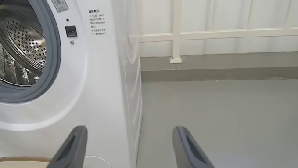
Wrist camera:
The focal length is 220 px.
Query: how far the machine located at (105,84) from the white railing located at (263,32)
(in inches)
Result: Roughly 38.7in.
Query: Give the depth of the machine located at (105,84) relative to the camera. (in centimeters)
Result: About 43.6cm from the camera.
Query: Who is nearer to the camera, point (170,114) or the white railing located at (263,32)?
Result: Should be point (170,114).
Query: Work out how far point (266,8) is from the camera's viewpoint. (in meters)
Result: Roughly 1.127m.
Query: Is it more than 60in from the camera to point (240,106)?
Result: No
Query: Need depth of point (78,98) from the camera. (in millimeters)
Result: The camera is 456mm from point (78,98).
